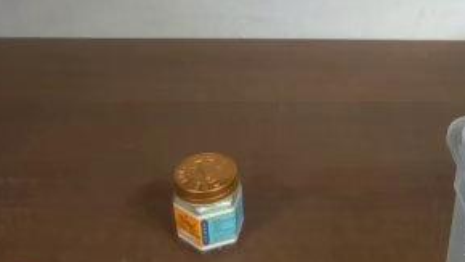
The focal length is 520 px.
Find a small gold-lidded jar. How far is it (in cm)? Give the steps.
Position in the image: (209, 188)
Opposite edges: (208, 153), (208, 249)
Apparent span = 249 - 153 = 96 px
Actual span ≈ 6.1 cm
Distance from the camera = focal length * actual span / apparent span = 520 * 6.1 / 96 = 33.0 cm
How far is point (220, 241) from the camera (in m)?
0.335
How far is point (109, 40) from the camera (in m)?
0.627
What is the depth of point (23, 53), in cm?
59.1
